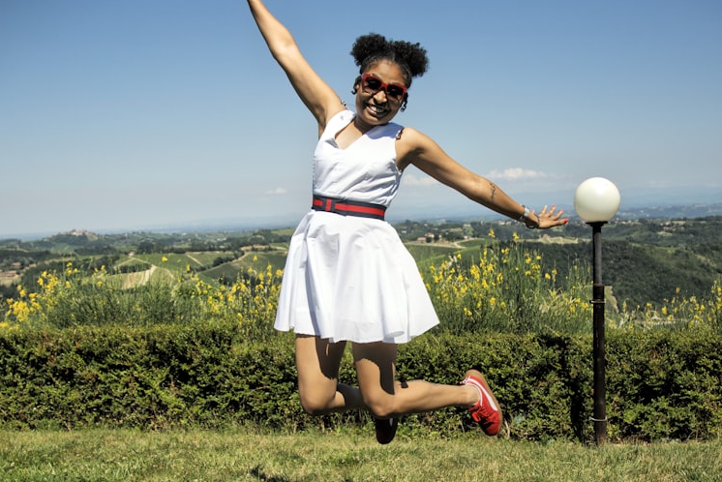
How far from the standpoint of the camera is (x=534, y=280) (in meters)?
7.08

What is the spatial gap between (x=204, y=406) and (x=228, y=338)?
2.19 feet

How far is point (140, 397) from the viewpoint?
6.36 m

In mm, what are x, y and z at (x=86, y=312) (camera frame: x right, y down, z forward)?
(-3163, 825, 7894)

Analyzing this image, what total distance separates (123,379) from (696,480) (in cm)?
493

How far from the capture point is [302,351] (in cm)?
322

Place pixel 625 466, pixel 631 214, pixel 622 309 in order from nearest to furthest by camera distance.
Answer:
1. pixel 625 466
2. pixel 622 309
3. pixel 631 214

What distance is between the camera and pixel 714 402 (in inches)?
209

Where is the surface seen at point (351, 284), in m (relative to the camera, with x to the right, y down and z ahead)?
(-0.04, 0.20, 3.09)

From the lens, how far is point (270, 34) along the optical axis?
342cm

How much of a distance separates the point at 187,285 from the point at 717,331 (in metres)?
5.90

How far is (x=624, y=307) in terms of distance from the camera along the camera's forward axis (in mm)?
7867

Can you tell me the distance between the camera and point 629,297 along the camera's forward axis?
10834 mm

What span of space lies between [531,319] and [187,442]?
11.7 feet

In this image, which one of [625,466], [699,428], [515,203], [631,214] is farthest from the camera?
[631,214]

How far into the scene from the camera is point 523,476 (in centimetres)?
420

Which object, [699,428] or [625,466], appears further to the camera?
[699,428]

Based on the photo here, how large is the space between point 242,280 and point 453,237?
14.6ft

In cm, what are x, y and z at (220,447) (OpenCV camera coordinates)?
(-109, 160, 520)

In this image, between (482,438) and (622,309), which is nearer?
(482,438)

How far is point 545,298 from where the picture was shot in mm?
7110

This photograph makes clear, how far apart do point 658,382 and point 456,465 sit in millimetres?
2029

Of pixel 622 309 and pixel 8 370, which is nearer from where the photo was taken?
pixel 8 370
